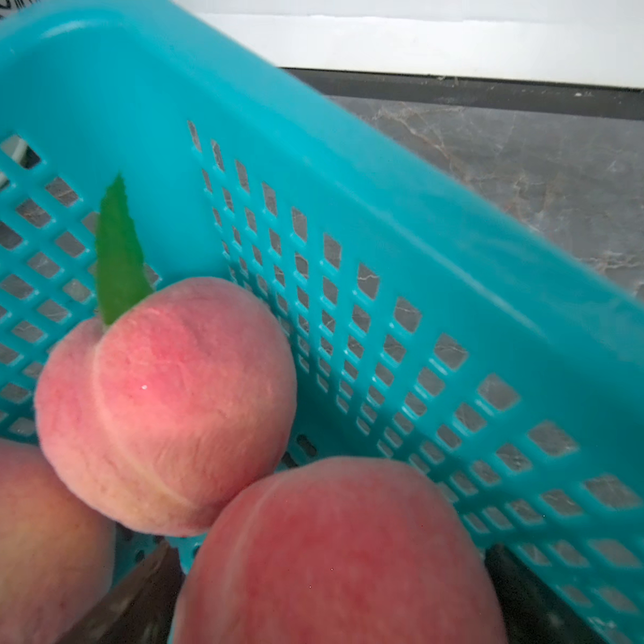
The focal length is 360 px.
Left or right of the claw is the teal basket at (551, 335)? right
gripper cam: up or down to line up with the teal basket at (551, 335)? up
